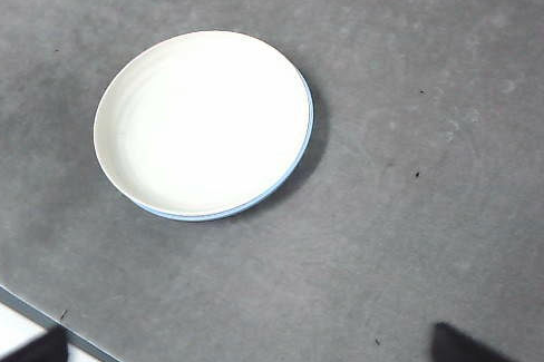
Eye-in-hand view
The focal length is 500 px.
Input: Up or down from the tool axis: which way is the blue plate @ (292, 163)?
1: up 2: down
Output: 2
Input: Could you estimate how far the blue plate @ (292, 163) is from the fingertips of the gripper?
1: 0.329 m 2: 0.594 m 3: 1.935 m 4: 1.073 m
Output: 1
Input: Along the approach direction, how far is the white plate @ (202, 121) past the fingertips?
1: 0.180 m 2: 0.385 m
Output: 2
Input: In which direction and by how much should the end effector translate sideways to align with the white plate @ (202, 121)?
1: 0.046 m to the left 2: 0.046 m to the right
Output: 1
